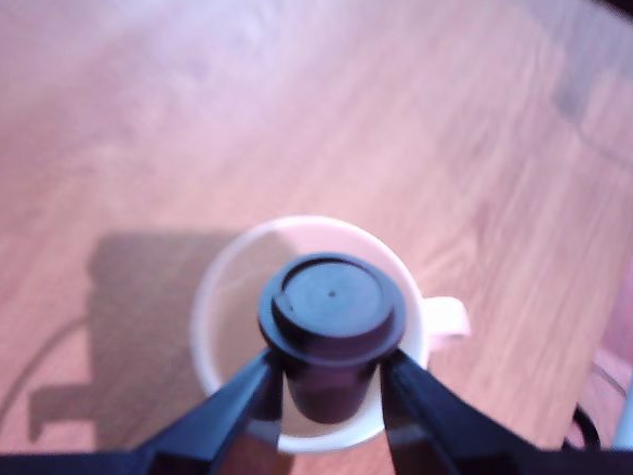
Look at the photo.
* **farther from viewpoint point <364, 248> vs the dark grey capsule at <332, 320>:** Point <364, 248>.
* **depth to point <239, 56>:** 318 millimetres.
* **distance camera to point <477, 2>:** 379 millimetres.
* **point <194, 127> distance to camera:** 289 millimetres.
